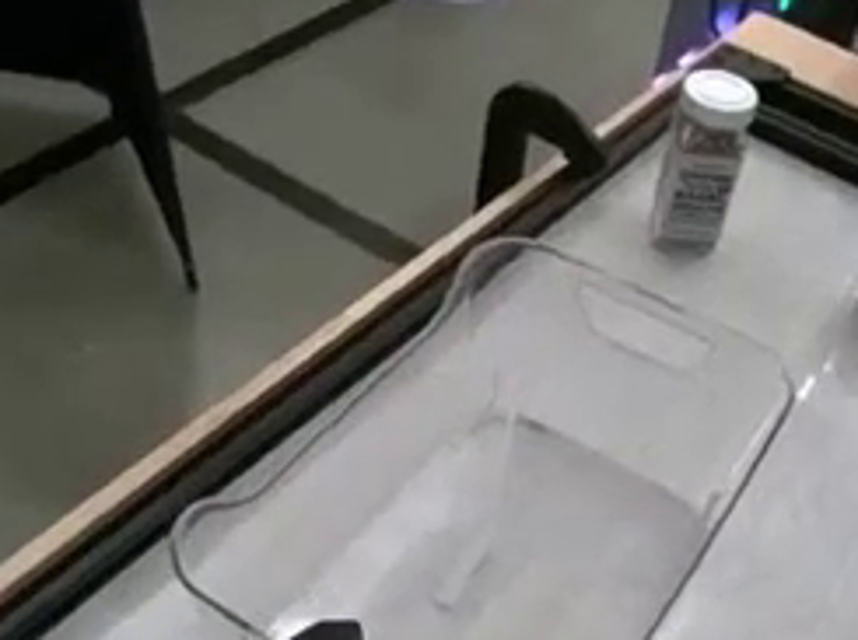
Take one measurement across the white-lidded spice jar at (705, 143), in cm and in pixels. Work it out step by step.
Physical size ≈ 11.4 cm
Endpoints: (679, 251), (724, 71)
Size in the image = √((724 - 679)² + (251 - 71)²) = 186 px
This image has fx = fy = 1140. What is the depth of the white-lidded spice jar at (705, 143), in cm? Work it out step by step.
Distance from the camera = focal length · physical size / size in the image = 1140 · 11.4 / 186 = 69.9 cm
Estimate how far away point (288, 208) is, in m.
2.147
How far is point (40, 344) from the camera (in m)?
1.830
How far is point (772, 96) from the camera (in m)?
0.870
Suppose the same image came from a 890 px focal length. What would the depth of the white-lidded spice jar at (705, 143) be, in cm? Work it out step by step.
Distance from the camera = focal length · physical size / size in the image = 890 · 11.4 / 186 = 54.5 cm
